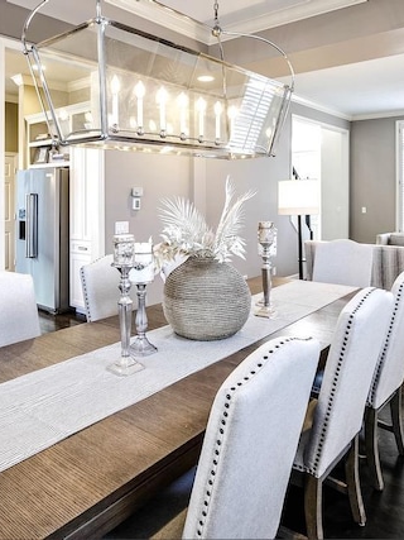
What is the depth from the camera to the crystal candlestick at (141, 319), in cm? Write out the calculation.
Opposite edges: (142, 267), (143, 355)
Actual span parallel to the image plane ≈ 32.9 cm
Span in the image = sqrt((143 - 142)^2 + (355 - 267)^2) = 88 px
Focal length ≈ 480 px
Distance from the camera = focal length * actual span / span in the image = 480 * 32.9 / 88 = 179.5 cm
